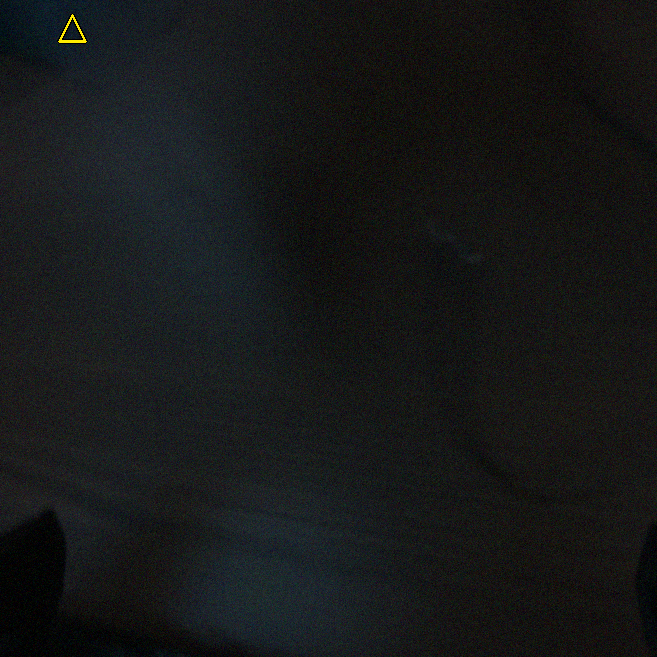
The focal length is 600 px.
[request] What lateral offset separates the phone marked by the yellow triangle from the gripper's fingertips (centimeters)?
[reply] 10.8 cm to the left, roughly.
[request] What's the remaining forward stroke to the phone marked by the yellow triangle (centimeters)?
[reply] About 18.2 cm.
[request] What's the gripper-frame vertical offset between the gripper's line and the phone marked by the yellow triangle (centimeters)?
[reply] Looks like 8.2 cm up.
